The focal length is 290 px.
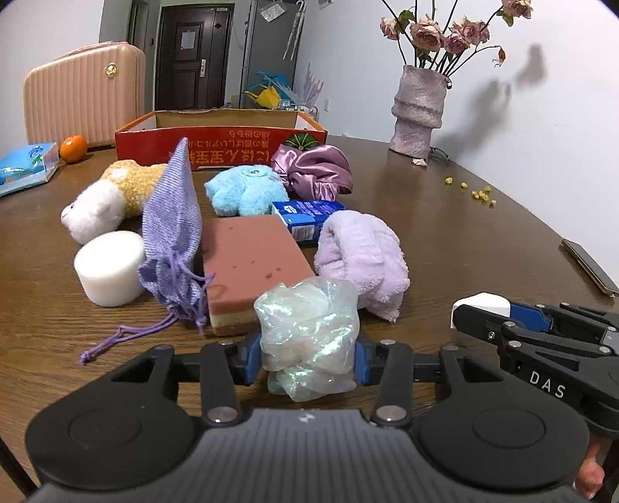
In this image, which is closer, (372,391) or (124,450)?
(124,450)

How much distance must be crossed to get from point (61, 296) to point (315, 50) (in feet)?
8.52

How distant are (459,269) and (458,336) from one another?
104 mm

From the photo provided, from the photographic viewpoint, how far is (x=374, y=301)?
0.19m

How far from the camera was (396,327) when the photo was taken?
205 mm

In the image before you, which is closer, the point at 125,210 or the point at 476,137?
the point at 125,210

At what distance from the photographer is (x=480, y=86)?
624 millimetres

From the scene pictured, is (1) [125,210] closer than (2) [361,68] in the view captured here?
Yes

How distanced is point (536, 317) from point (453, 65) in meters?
0.68

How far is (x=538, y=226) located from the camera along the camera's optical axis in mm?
469

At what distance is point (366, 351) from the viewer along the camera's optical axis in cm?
11.0

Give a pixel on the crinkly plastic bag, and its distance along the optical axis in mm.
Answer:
(307,336), 121 mm

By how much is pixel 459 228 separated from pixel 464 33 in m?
0.47

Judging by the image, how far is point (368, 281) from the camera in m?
0.18

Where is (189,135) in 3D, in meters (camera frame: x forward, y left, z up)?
(0.366, 0.171, 0.179)

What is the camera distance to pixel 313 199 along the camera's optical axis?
0.32 metres

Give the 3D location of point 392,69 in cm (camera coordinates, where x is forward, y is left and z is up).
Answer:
(107.1, -38.4, 86.5)

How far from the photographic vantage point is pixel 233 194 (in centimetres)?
28.8
